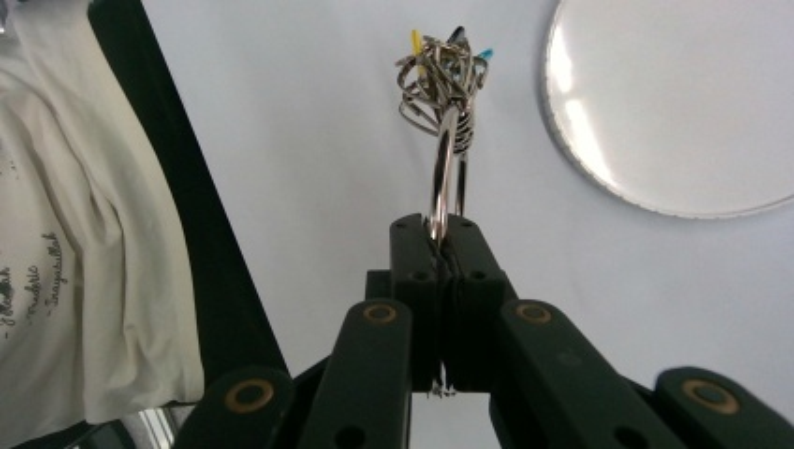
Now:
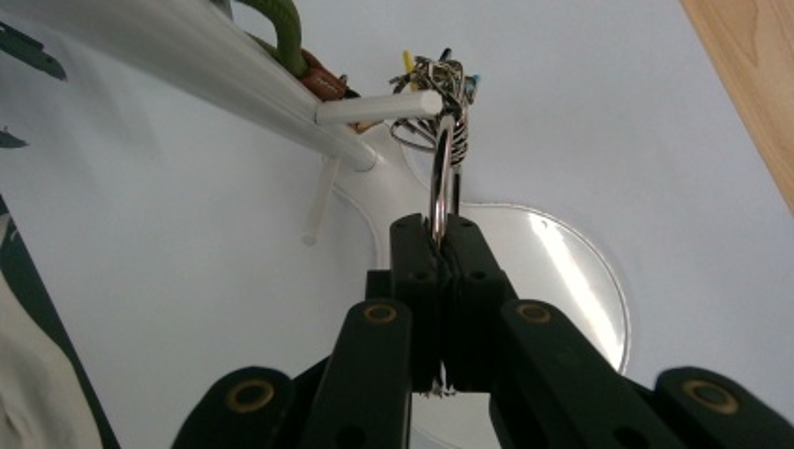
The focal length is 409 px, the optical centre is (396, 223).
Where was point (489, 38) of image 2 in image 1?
out of view
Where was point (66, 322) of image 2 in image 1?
[170, 58]
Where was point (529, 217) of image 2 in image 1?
out of view
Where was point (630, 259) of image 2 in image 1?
out of view
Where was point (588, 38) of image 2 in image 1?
out of view
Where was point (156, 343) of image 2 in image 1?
[274, 84]
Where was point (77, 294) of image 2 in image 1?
[184, 24]
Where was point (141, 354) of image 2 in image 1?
[255, 98]
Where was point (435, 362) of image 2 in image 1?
on the gripper
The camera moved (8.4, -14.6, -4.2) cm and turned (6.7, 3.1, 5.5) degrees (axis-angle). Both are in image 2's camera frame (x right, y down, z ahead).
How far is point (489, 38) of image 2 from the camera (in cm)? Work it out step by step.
In image 1: out of view, so can't triangulate
Estimated depth ≈ 27.0 cm
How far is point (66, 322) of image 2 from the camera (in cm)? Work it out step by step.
In image 1: (170, 58)
Lens distortion: small
With the camera's turn undone = (170, 58) rotated by (-6.7, -3.1, -5.5) degrees = (137, 130)
Shift in y = 130 - 322 = -192 px
Pixels from centre = 130 - 223 = -93 px
Depth = (focal length * move down - pixels from centre * move ahead) / shift = (409 * (-14.6) - (-93) * (-4.2)) / (-192) = (-5971.4 - 390.6) / (-192) = -6362 / (-192) = 33.1 cm
